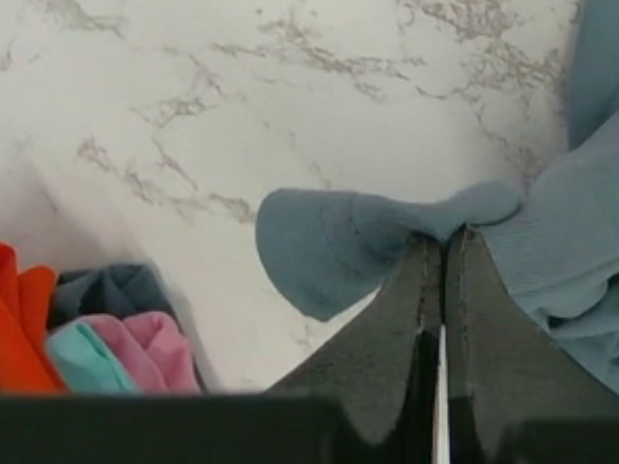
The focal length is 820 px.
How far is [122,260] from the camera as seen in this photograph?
0.487 meters

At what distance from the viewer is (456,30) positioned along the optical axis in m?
0.415

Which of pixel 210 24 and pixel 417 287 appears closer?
pixel 417 287

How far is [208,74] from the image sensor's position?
46.1 cm

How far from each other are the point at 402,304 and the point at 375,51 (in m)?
0.341

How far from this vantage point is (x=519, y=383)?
0.081 m

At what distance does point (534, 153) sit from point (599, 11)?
8.0cm

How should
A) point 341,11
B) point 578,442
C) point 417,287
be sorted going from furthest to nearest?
1. point 341,11
2. point 417,287
3. point 578,442

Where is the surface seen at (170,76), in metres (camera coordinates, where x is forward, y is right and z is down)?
(0.468, -0.076, -0.087)

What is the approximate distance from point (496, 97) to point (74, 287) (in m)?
0.239

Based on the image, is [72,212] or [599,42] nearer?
[599,42]

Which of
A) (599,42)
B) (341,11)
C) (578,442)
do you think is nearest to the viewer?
(578,442)

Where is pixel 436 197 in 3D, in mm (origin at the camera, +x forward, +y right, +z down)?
(427, 66, -18)

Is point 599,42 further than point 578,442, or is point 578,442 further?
point 599,42

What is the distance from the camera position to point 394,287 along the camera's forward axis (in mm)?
113

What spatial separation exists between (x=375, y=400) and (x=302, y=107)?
37.7cm

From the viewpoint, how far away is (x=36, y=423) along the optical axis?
3.7cm

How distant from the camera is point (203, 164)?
1.531 ft

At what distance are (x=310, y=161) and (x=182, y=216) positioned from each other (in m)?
0.079

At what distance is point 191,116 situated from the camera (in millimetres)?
466

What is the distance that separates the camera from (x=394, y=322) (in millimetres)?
100

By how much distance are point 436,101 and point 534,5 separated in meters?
0.071

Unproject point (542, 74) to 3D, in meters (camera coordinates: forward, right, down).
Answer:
(0.403, 0.119, -0.080)
